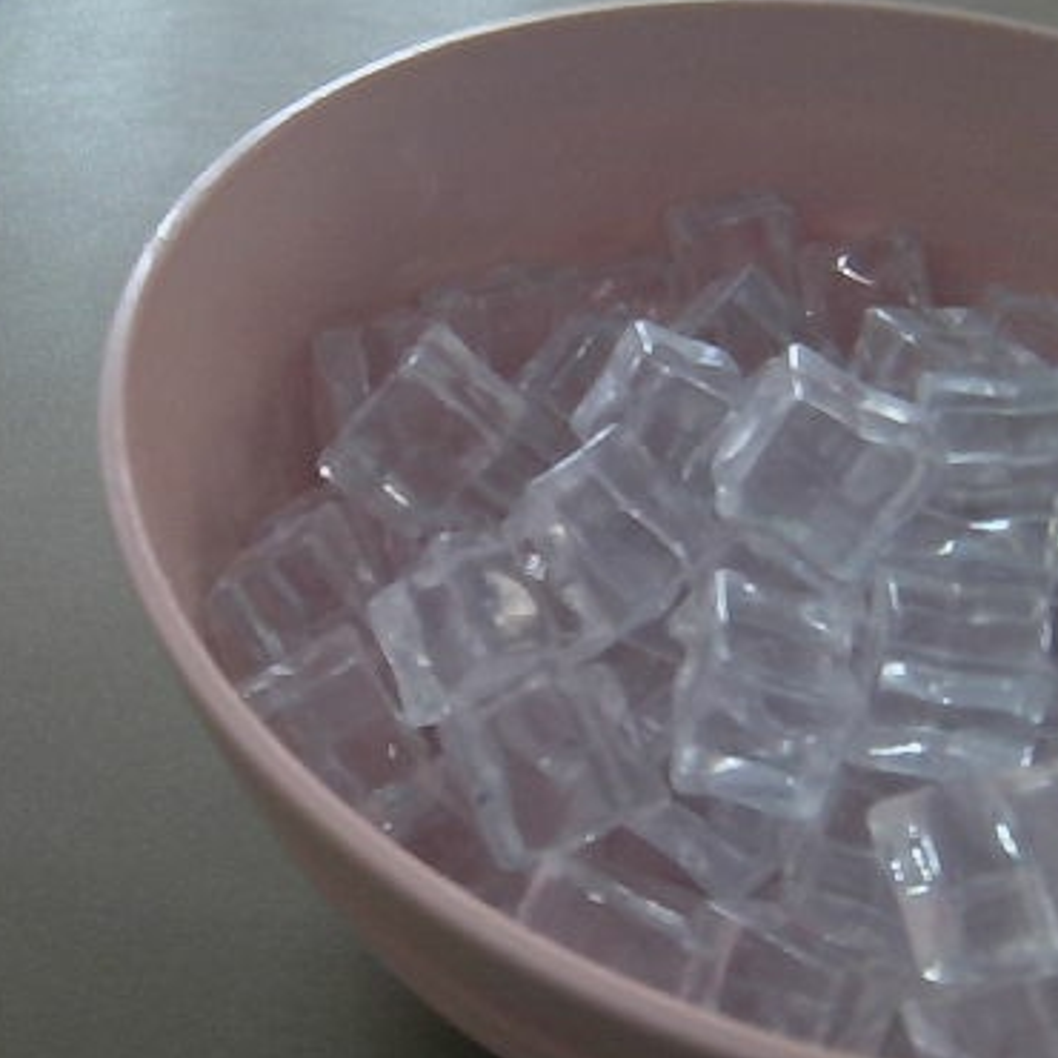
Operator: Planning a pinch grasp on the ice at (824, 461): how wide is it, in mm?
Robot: about 30 millimetres
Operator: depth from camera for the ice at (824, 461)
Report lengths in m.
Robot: about 0.193 metres
